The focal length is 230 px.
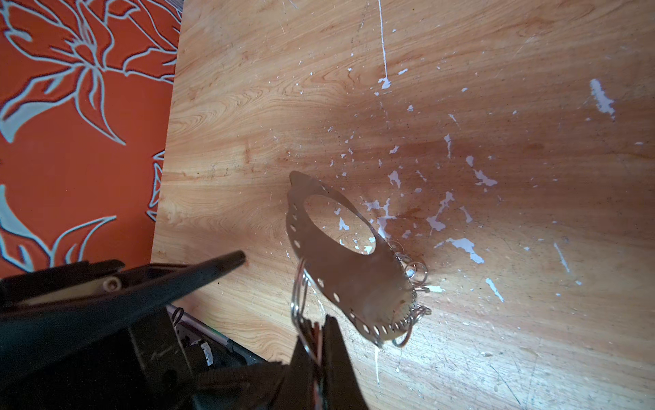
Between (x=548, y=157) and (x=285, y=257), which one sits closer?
(x=548, y=157)

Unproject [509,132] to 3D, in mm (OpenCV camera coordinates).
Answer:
(166, -56, 201)

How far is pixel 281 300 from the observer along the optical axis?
0.32m

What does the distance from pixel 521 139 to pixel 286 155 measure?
27.1 centimetres

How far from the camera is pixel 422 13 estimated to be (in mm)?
255

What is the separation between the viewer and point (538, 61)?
0.640 ft

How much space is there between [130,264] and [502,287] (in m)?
0.73

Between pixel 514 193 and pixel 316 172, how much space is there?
8.24 inches

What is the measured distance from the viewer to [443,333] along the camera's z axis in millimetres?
212

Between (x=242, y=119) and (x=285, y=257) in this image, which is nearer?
(x=285, y=257)

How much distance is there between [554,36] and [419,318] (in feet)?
0.84

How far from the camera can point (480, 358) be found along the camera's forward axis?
0.20 meters

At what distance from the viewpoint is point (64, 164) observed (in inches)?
18.72

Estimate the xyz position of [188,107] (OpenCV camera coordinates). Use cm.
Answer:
(-30.9, -20.3, 53.8)

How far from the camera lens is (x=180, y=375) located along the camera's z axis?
0.11 metres

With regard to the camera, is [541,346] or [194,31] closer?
[541,346]

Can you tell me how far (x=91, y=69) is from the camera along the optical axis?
50.9cm
